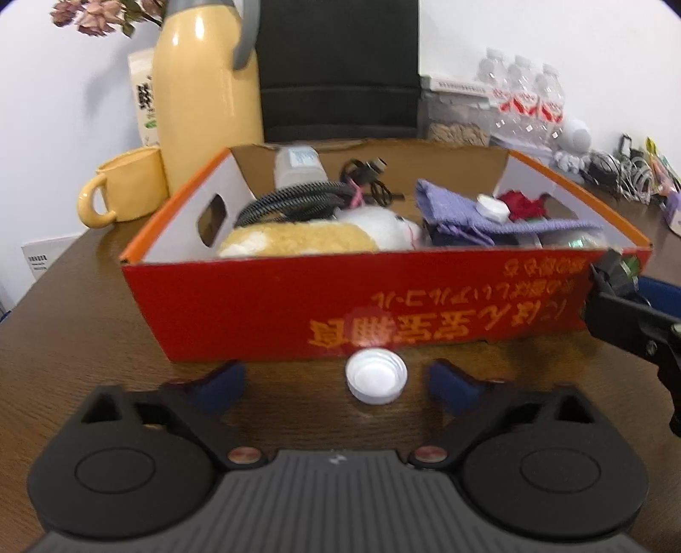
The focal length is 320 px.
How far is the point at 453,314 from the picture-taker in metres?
0.152

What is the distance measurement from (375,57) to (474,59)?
230 mm

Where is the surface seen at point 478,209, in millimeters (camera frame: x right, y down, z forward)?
(108, -58, 224)

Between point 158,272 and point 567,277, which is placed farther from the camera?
point 567,277

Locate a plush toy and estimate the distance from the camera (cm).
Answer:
(298,240), 16.6 cm

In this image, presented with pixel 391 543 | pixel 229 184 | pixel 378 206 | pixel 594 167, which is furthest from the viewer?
pixel 594 167

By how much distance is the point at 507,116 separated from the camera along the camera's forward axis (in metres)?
0.457

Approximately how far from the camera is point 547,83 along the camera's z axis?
0.418 metres

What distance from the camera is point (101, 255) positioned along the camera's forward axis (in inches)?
10.83

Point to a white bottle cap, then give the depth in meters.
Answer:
(375,381), 0.147 meters

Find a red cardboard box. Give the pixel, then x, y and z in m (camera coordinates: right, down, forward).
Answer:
(383, 294), at (0.020, 0.004, 0.139)

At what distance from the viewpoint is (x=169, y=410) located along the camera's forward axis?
75 mm

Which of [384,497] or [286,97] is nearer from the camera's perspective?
[384,497]

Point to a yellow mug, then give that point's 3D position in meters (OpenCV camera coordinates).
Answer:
(124, 192), at (-0.266, -0.114, 0.317)

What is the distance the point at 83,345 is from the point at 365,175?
237mm

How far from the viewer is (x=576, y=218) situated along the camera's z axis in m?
0.219

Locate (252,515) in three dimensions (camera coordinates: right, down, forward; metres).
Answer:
(-0.015, 0.039, 0.042)

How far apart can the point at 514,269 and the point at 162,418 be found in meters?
0.156

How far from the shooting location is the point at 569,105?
1.513ft

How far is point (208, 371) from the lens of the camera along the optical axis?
6.38 inches

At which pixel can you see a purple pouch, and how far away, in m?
(464,213), 0.195 m

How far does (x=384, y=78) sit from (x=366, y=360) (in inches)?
16.27
